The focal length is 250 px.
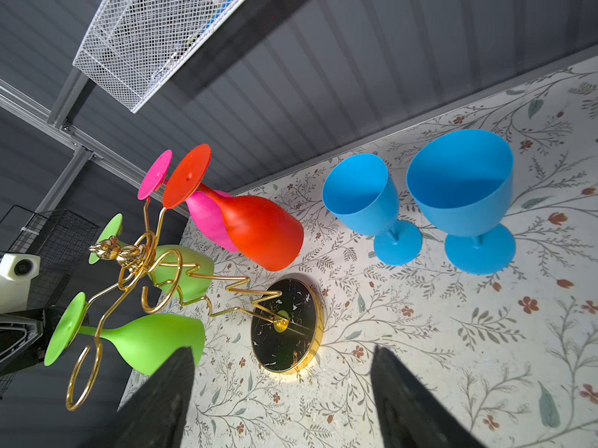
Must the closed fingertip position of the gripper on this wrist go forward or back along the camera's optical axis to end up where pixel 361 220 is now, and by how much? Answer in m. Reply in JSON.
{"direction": "forward", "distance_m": 0.203}

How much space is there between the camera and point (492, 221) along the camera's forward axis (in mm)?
246

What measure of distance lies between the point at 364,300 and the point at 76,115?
34.30 inches

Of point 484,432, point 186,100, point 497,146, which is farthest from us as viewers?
point 186,100

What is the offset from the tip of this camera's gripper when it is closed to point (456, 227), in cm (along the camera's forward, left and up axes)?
(16.0, -15.9, 4.5)

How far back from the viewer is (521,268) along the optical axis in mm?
318

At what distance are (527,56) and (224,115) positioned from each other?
1.883 feet

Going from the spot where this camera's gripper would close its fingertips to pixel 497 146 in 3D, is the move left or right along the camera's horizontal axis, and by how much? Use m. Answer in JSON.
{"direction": "right", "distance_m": 0.184}

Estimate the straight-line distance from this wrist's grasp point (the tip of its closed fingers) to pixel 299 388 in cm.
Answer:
37.1

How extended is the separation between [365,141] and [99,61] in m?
0.504

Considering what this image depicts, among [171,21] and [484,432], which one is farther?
[171,21]

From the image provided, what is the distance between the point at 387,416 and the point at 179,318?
36.1 centimetres

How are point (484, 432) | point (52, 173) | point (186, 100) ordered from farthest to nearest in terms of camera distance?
point (52, 173)
point (186, 100)
point (484, 432)

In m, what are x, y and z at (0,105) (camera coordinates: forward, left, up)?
(0.600, 0.785, 0.293)

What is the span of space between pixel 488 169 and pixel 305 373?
36.4 centimetres

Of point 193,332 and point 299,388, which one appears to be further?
point 299,388

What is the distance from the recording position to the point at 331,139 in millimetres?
619

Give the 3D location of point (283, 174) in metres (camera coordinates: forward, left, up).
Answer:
(0.708, 0.047, 0.131)

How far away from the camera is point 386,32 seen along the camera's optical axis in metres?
0.412

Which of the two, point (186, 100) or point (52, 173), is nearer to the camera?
point (186, 100)

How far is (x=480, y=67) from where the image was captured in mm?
443

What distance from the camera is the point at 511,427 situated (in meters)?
0.269

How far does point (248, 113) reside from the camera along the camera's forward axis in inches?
23.00

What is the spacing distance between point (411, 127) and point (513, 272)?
12.03 inches

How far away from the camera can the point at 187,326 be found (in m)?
0.363

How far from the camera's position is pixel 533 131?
0.375 metres

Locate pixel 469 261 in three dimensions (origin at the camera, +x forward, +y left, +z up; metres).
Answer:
(0.349, -0.223, -0.046)
